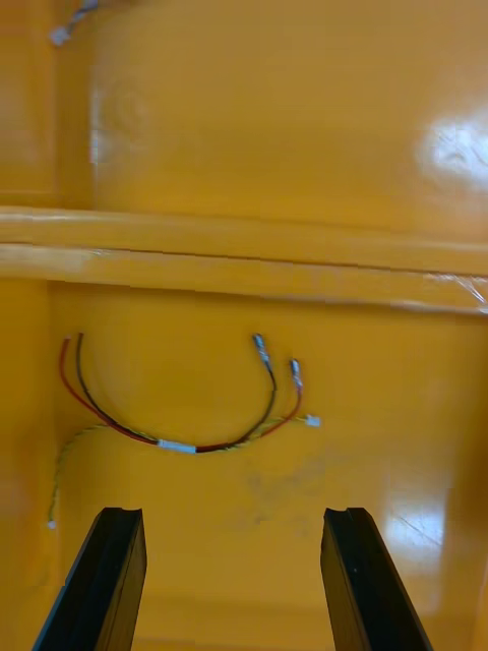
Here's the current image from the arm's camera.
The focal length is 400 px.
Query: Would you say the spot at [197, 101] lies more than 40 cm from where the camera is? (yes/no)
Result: no
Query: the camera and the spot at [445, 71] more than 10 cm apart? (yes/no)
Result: yes
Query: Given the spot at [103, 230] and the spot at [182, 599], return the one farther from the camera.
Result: the spot at [182, 599]
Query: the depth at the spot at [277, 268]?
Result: approximately 17.4 cm
